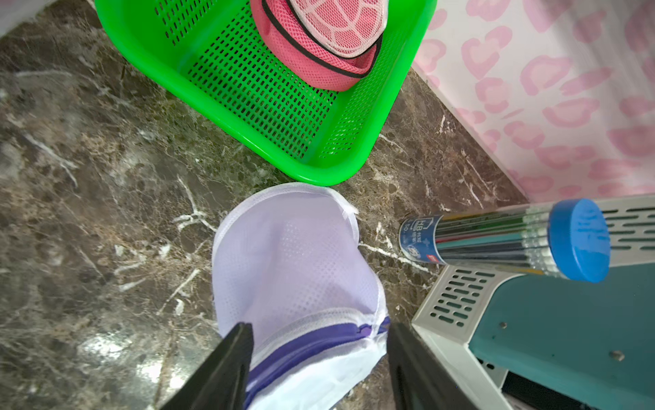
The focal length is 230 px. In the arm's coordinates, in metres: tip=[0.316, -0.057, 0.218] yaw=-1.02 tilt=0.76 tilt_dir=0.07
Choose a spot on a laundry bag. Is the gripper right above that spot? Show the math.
Laundry bag: pixel (328, 71)
Where the gripper would land: (252, 280)
Error right in the picture ≈ 0.085 m
Error up in the picture ≈ 0.264 m
Picture right, in the arm's axes = (cos(yaw), sin(yaw)) = (cos(-1.02), sin(-1.02)) = (0.523, -0.852)
Picture up, in the arm's axes = (-sin(yaw), cos(yaw)) = (0.852, 0.523)
Move = error right × picture right + error up × picture up = 0.085 × (0.523, -0.852) + 0.264 × (0.852, 0.523) = (0.269, 0.066) m
New position = tip + move = (0.316, -0.057) + (0.269, 0.066) = (0.585, 0.009) m
Distance to move = √(0.269² + 0.066²) = 0.277 m
Lined up (within 0.02 m)? 0.277 ≥ 0.02, so no
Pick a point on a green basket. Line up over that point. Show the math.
Green basket: pixel (194, 44)
Where the gripper would land: (252, 280)
Error right in the picture ≈ -0.085 m
Error up in the picture ≈ 0.266 m
Picture right, in the arm's axes = (cos(yaw), sin(yaw)) = (cos(-1.02), sin(-1.02)) = (0.523, -0.852)
Picture up, in the arm's axes = (-sin(yaw), cos(yaw)) = (0.852, 0.523)
Move = error right × picture right + error up × picture up = -0.085 × (0.523, -0.852) + 0.266 × (0.852, 0.523) = (0.182, 0.212) m
New position = tip + move = (0.316, -0.057) + (0.182, 0.212) = (0.498, 0.155) m
Distance to move = √(0.182² + 0.212²) = 0.279 m
Lined up before the move (within 0.02 m)? 0.279 ≥ 0.02, so no
